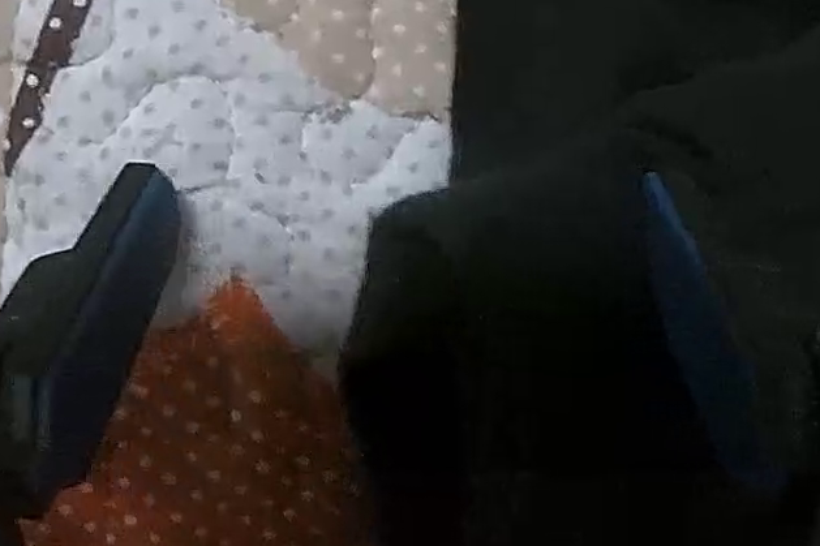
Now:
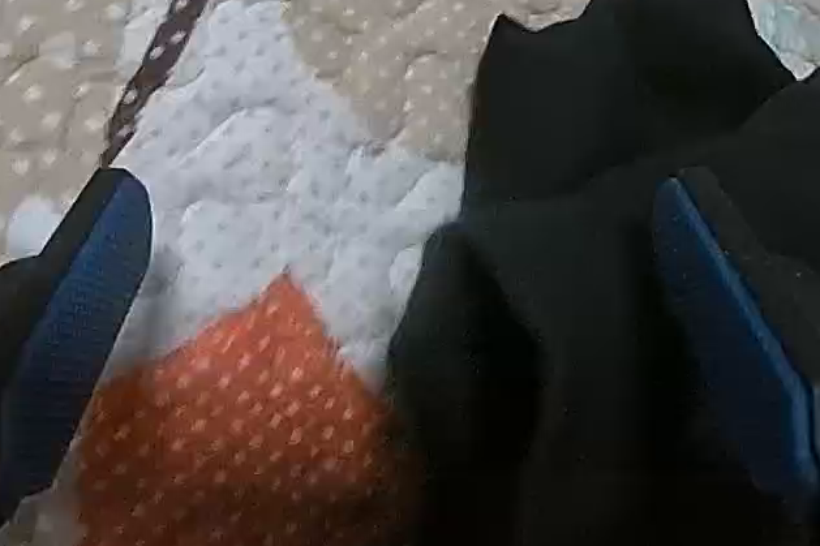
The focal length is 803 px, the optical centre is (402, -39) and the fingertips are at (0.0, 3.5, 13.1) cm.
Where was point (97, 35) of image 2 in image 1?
out of view
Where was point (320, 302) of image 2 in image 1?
[278, 310]
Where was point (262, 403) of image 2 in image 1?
[218, 432]
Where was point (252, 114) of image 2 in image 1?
[175, 85]
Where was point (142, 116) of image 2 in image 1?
[48, 102]
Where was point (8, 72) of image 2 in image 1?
out of view
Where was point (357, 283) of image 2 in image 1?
[324, 282]
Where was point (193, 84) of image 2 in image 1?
[102, 56]
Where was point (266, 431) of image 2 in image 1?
[226, 464]
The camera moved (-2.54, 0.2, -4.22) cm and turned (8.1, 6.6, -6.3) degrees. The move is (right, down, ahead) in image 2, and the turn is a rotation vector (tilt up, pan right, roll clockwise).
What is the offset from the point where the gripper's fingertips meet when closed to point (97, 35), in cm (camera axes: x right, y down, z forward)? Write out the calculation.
Same point in image 1: out of view, so can't triangulate
Estimated depth ≈ 16.2 cm
Right of the camera ≈ -6.5 cm
Down from the camera ≈ 1.6 cm
Offset = (right, down, depth) - fingertips = (-6.5, 1.6, 16.2) - (0.0, 3.5, 13.1) = (-6.5, -1.9, 3.1) cm
Between the fingers? no
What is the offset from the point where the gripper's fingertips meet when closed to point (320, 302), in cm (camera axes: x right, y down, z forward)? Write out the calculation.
Same point in image 1: (278, 310)
Lens distortion: large, but it mostly cancels out here
With the camera's turn undone = (278, 310) rotated by (-8.1, -6.6, 6.3) degrees = (119, 444)
Shift in x = 119 - 320 = -201 px
Pixels from centre = 119 - 402 = -283 px
Depth = (focal length * move right - pixels from centre * move ahead) / shift = (803 * (-2.54) - (-283) * (-4.22)) / (-201) = (-2039.62 - 1194.26) / (-201) = -3233.88 / (-201) = 16.1 cm
Right of the camera ≈ -1.8 cm
Down from the camera ≈ 7.3 cm
Offset = (right, down, depth) - fingertips = (-1.8, 7.3, 16.1) - (0.0, 3.5, 13.1) = (-1.8, 3.8, 3.0) cm
Between the fingers? no
